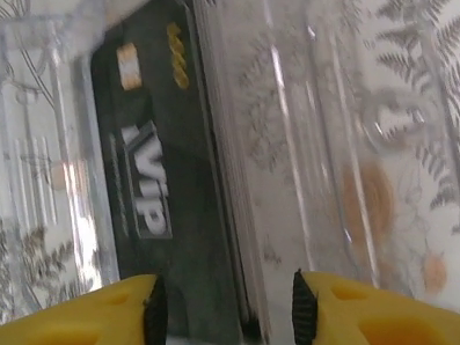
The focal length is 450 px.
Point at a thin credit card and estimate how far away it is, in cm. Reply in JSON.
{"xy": [159, 154], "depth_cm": 11.9}
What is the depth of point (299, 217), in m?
0.201
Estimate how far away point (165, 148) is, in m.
0.117
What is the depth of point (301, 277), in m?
0.089
